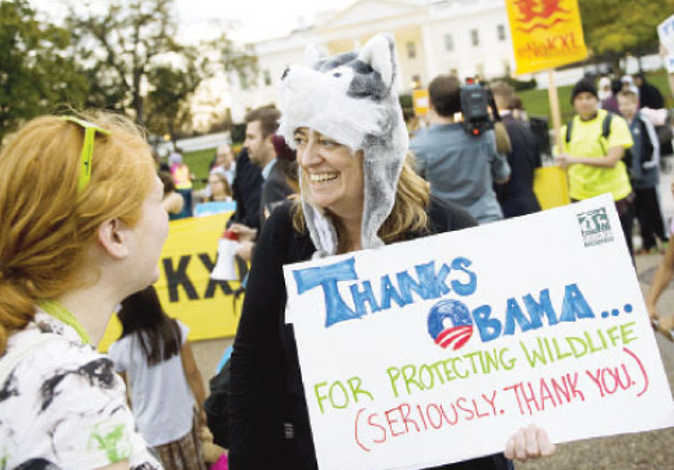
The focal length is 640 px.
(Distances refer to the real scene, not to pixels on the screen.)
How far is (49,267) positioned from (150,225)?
253 millimetres

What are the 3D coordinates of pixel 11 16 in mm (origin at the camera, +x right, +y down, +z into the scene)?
(-11006, -7408, 21330)

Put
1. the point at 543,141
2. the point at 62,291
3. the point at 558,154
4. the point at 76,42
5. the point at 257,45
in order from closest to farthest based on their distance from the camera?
1. the point at 62,291
2. the point at 558,154
3. the point at 543,141
4. the point at 76,42
5. the point at 257,45

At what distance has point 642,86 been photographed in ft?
35.9

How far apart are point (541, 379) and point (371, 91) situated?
0.91 m

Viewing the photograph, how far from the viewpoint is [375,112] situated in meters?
1.75

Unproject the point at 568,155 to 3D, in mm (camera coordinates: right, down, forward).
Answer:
(2317, -792, 6374)

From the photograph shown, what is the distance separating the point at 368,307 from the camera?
5.79ft

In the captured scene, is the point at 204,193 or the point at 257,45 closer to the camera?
the point at 204,193

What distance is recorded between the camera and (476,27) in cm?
7463

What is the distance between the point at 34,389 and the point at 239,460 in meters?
0.93

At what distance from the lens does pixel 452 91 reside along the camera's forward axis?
4.43 metres

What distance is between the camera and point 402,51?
2894 inches

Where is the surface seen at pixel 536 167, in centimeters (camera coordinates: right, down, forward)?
(217, -74, 694)

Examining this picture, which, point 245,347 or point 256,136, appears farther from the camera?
point 256,136

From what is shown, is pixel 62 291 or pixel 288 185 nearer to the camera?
pixel 62 291

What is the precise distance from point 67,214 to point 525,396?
1.22m

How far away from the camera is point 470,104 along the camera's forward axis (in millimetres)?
4284

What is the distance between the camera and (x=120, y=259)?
1463 millimetres

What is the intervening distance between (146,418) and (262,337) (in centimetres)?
172

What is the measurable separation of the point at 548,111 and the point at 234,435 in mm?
28407

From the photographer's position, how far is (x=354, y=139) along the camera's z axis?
175 cm

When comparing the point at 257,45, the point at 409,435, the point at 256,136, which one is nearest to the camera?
the point at 409,435
